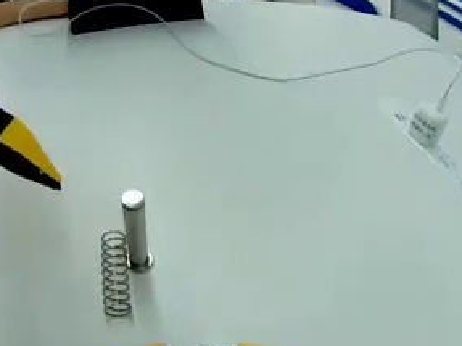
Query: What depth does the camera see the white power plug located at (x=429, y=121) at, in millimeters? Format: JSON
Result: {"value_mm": 306}
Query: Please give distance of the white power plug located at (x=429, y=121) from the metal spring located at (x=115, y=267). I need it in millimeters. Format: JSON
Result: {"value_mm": 340}
